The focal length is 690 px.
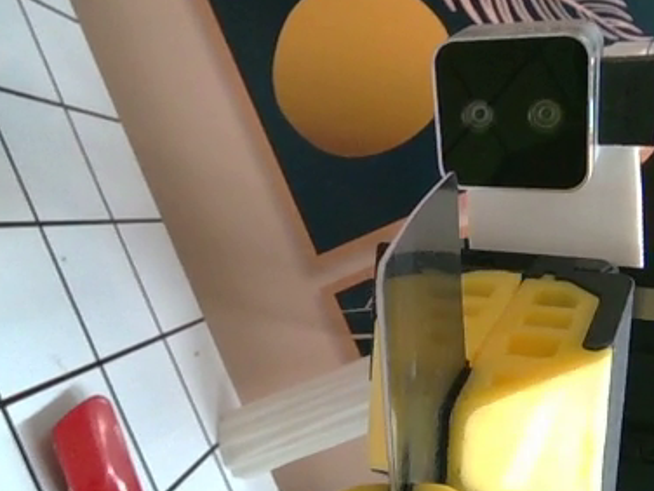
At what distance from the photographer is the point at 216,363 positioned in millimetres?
639

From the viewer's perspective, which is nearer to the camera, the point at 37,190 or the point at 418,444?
the point at 418,444

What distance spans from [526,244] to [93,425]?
0.969ft

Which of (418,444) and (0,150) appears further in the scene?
(0,150)

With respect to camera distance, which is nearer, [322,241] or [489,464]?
[489,464]

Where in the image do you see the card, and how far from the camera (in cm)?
[420,354], 9.7 cm

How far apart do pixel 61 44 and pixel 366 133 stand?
0.282m

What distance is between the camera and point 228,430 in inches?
22.99

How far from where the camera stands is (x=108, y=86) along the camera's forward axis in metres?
0.731

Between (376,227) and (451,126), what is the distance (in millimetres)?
502

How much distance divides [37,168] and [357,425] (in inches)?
12.17

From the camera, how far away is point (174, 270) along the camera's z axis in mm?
640

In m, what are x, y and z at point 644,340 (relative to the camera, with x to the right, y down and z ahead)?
(0.087, 0.026, 0.181)

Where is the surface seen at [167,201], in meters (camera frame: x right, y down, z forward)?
(-0.161, -0.045, 0.722)

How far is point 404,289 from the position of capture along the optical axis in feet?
0.295

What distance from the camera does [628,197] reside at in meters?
0.185

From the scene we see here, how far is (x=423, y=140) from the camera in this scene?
0.678 meters

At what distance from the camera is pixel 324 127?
0.695 metres
